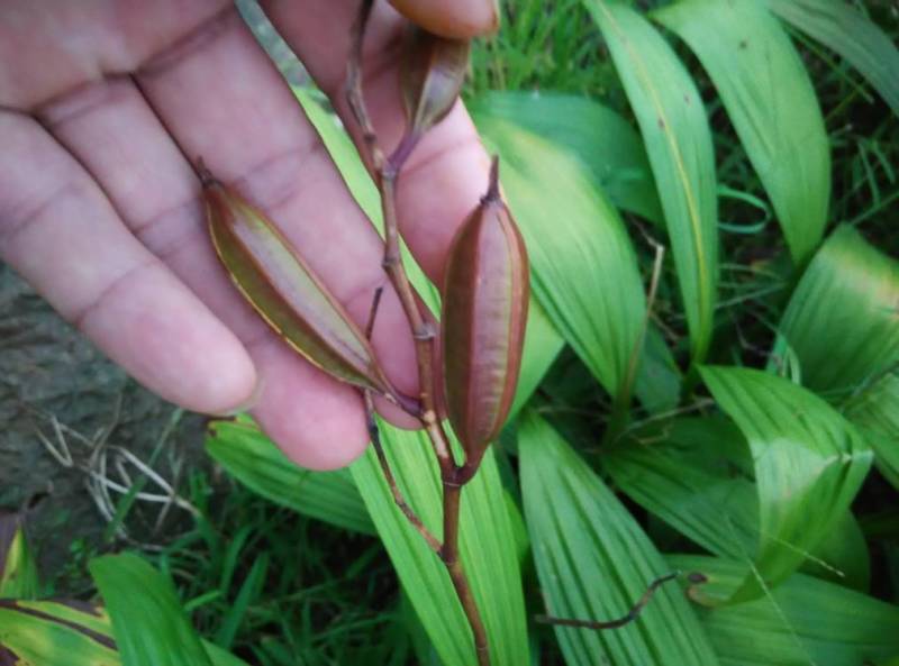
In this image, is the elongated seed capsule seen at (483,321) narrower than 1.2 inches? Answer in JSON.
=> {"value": true}
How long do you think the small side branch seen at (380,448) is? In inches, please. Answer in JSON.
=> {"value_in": 1.9}
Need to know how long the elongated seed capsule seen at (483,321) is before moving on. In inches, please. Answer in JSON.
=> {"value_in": 2.0}
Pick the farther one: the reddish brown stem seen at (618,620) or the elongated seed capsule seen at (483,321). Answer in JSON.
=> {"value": "reddish brown stem"}
